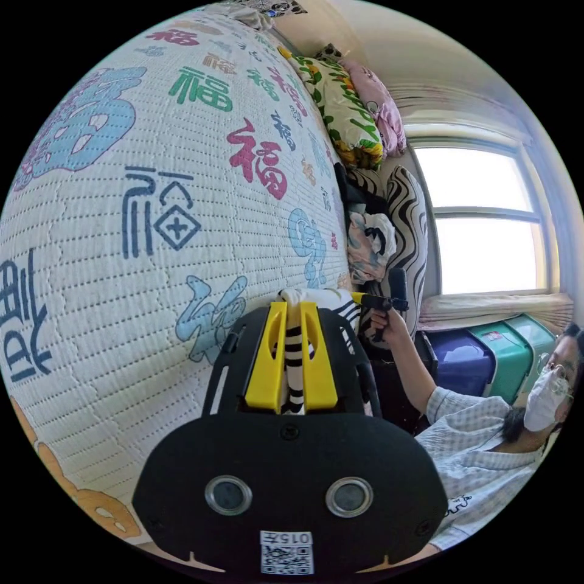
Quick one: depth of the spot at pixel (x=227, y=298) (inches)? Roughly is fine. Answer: 6
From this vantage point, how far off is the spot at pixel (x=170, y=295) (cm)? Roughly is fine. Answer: 10
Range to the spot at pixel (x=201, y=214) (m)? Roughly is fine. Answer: 0.12
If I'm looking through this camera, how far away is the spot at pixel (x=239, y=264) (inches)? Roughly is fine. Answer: 6
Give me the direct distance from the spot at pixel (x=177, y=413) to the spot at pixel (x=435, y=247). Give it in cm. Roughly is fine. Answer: 147
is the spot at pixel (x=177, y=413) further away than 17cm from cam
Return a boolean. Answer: False
